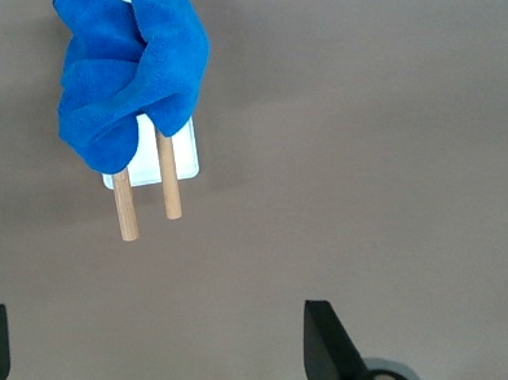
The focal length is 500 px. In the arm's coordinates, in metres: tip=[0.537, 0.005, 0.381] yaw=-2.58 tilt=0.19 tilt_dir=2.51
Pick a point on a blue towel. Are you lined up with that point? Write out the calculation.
Blue towel: at (129, 61)
Going straight down, the gripper lands at: (155, 128)
Offset right in the image ≈ -0.017 m
Offset up in the image ≈ 0.048 m
Image right, in the arm's axes = (cos(yaw), sin(yaw)) = (cos(-2.58), sin(-2.58)) = (-0.846, -0.533)
Image up, in the arm's axes = (-sin(yaw), cos(yaw)) = (0.533, -0.846)
Move = offset right × image right + offset up × image up = -0.017 × (-0.846, -0.533) + 0.048 × (0.533, -0.846) = (0.040, -0.032) m
New position = tip + move = (0.537, 0.005) + (0.040, -0.032) = (0.577, -0.027) m
Length of the move = √(0.040² + (-0.032)²) = 0.051 m
Lined up (within 0.02 m)? 0.051 ≥ 0.02, so no
